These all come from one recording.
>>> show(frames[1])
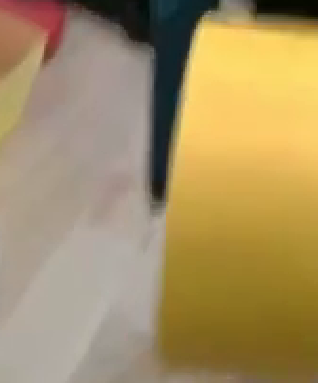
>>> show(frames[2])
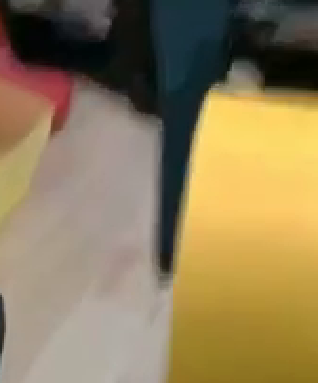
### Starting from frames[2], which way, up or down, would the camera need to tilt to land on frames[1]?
Down

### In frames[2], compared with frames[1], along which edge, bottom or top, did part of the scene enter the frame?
Top

